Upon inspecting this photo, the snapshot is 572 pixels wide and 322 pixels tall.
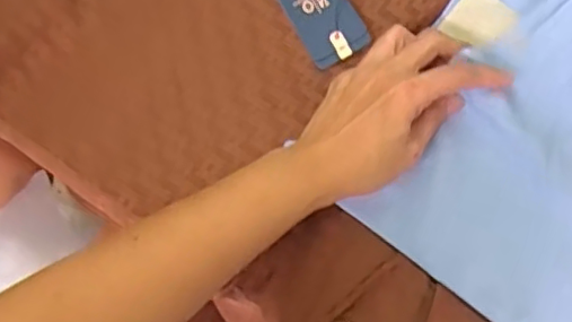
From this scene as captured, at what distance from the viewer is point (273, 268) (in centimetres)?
44.7

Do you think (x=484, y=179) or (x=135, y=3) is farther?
(x=135, y=3)

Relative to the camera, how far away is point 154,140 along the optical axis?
49.2 cm

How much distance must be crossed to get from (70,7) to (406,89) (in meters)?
0.261

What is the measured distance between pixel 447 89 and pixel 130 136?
0.227 meters

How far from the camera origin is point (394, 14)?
1.661ft

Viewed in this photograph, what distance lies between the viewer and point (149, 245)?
364 mm

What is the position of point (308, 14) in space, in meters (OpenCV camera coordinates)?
(0.018, -0.111, 0.509)

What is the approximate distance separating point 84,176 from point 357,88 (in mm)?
203

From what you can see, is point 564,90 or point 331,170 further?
point 564,90

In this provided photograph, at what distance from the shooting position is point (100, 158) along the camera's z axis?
49.1 cm

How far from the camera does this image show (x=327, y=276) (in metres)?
0.445

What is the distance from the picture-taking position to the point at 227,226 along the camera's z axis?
1.264 feet

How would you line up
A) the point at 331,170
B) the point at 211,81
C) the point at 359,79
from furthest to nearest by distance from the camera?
the point at 211,81
the point at 359,79
the point at 331,170

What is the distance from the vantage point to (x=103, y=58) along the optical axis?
1.680 feet

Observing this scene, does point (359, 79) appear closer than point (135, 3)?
Yes

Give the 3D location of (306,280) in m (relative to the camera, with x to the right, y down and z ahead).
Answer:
(0.014, 0.081, 0.444)

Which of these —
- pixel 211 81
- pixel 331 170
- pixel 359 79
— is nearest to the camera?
pixel 331 170

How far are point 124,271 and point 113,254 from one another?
11mm

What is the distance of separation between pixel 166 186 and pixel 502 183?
23.6 centimetres

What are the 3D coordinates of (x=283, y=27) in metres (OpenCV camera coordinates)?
(0.000, -0.100, 0.510)

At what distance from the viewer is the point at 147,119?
498 millimetres

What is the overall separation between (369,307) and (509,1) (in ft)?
0.837
